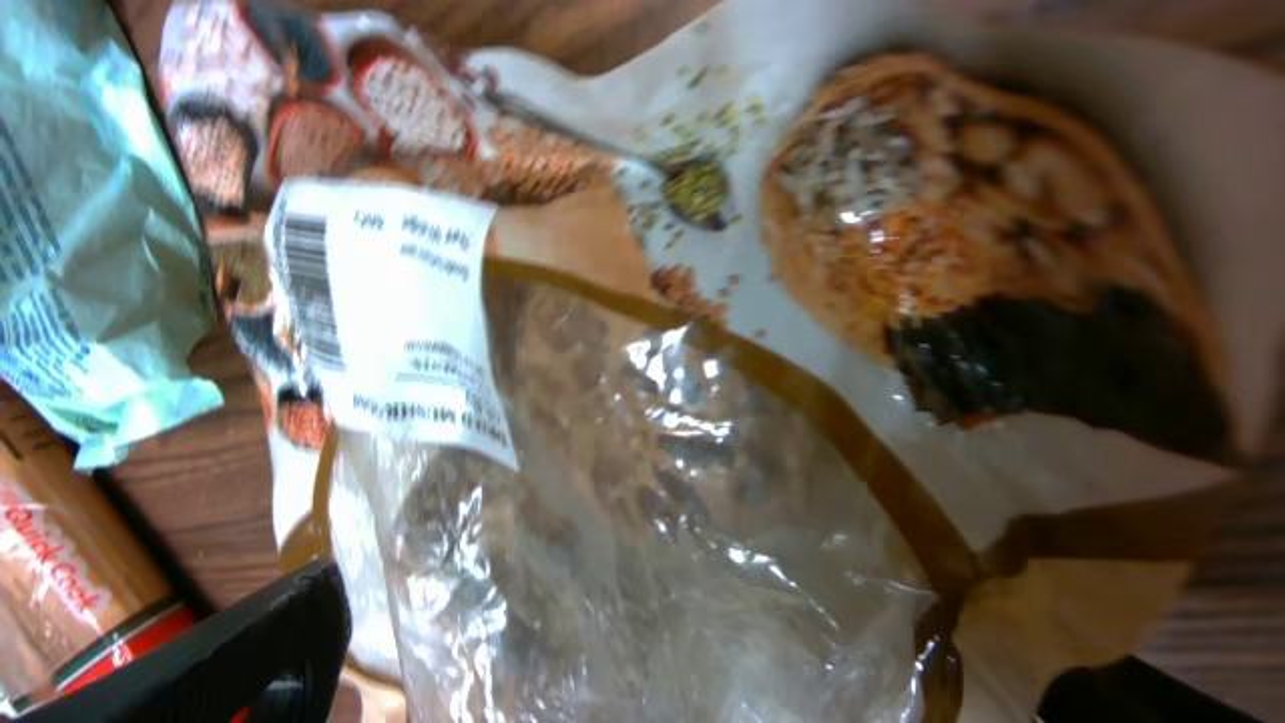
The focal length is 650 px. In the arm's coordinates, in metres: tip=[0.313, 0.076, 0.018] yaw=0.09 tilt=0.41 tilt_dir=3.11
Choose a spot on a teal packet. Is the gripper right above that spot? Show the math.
Teal packet: pixel (105, 262)
Where the gripper would land: (654, 566)
Error right in the image ≈ -0.124 m
Error up in the image ≈ 0.036 m
Image right, in the arm's axes = (cos(yaw), sin(yaw)) = (cos(0.09), sin(0.09)) = (0.996, 0.090)
Image up, in the arm's axes = (-sin(yaw), cos(yaw)) = (-0.090, 0.996)
Move = error right * image right + error up * image up = -0.124 * (0.996, 0.090) + 0.036 * (-0.090, 0.996) = (-0.127, 0.025) m
Target = tip + move = (0.313, 0.076) + (-0.127, 0.025) = (0.186, 0.101) m
Distance to move = sqrt((-0.127)^2 + 0.025^2) = 0.129 m
Lined up (within 0.02 m)? 0.129 >= 0.02, so no
